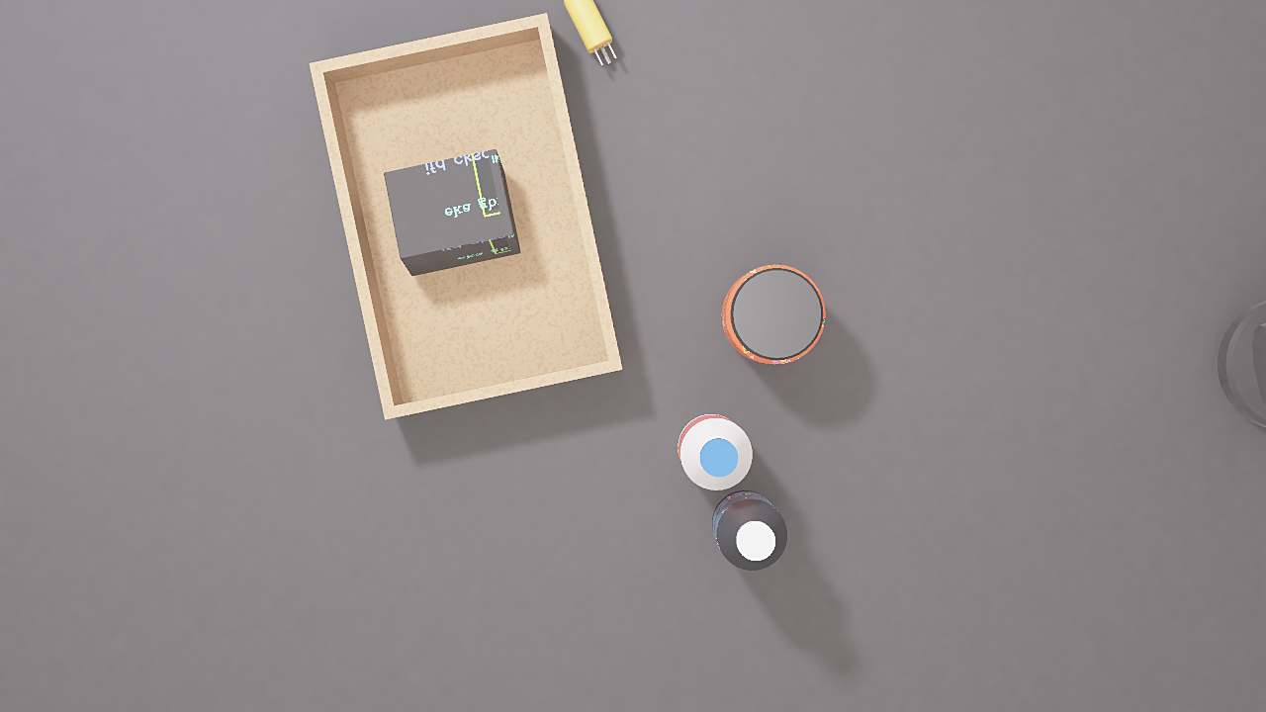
depth from camera for the box located at (452, 213)
Answer: 1.79 m
At what distance from the camera does the charger located at (590, 27) appear?
Answer: 1.83 m
Please report the distance between the lens and the bottle located at (749, 530).
Answer: 1.70 m
does the camera sit more than 2.9 m from the spot at pixel (319, 179)
Answer yes or no.
Answer: No
